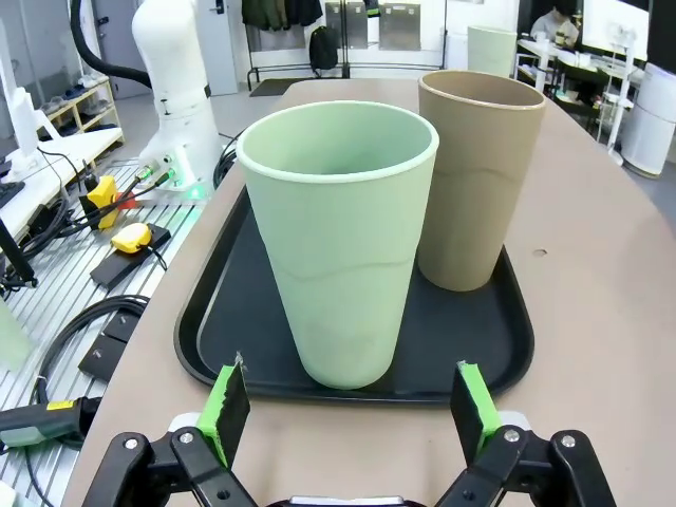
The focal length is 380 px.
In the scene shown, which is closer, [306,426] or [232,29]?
[306,426]

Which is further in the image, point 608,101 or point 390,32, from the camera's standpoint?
point 390,32

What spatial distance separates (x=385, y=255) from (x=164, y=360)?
0.650 ft

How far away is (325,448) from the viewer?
0.696ft

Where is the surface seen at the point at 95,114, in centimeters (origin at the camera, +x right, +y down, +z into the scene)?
(-203.5, -124.1, 255.0)

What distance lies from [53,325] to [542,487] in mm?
636

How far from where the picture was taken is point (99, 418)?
220 mm

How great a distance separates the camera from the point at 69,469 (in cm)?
31.2

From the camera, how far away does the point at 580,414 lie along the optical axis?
0.210 m

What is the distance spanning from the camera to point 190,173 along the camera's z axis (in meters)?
0.697

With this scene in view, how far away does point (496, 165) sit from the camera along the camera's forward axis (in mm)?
214

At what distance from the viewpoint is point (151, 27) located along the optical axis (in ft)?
1.560

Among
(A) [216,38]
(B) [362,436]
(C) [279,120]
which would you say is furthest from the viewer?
(A) [216,38]

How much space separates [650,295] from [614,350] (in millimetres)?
98

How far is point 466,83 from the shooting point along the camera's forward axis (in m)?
0.251

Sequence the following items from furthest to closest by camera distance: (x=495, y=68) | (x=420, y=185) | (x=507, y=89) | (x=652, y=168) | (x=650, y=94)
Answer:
(x=652, y=168) > (x=650, y=94) > (x=495, y=68) > (x=507, y=89) > (x=420, y=185)

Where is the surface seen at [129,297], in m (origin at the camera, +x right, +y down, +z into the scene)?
(-0.305, 0.049, 0.494)

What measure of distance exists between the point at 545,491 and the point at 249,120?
3256 millimetres

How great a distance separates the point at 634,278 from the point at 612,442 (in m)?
0.189

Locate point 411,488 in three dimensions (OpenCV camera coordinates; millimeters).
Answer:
(41, 129, 190)

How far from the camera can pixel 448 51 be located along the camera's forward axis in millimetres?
3384

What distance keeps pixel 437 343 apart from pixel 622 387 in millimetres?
153
